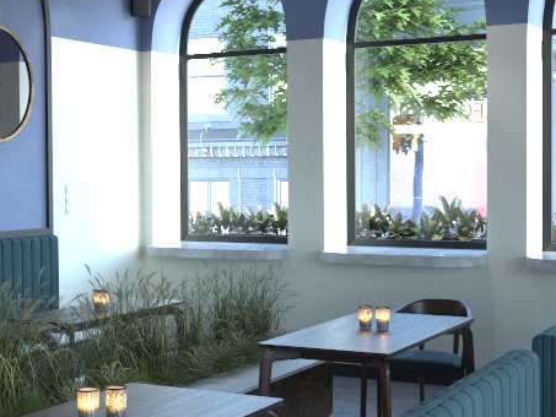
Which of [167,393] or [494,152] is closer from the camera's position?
[167,393]

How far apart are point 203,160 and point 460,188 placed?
236cm

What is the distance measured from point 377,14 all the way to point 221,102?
1606 millimetres

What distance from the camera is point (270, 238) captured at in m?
9.47

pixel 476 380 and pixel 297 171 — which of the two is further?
pixel 297 171

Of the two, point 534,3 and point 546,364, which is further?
point 534,3

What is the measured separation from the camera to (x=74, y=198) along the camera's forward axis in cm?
857

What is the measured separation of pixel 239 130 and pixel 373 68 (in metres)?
1.33

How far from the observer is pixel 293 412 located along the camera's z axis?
21.1 ft

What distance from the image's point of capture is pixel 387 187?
29.6ft

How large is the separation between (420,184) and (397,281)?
0.89 meters

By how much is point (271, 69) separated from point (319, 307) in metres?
2.14

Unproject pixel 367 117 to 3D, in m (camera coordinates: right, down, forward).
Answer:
(0.73, -0.76, 9.06)

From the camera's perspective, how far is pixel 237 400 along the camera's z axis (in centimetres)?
412

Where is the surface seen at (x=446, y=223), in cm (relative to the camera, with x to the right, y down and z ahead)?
(133, 12, 880)

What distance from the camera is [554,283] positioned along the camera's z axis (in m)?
7.96

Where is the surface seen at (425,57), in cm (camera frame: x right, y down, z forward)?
(118, -122, 884)

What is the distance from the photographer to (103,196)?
8931 mm

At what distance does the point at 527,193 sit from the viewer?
316 inches

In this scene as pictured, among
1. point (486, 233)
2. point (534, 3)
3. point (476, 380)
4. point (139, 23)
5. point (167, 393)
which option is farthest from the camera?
point (139, 23)

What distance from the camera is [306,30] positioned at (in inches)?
344

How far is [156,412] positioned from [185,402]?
193 millimetres

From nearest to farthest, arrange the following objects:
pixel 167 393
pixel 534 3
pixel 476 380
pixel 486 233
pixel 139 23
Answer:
pixel 476 380, pixel 167 393, pixel 534 3, pixel 486 233, pixel 139 23
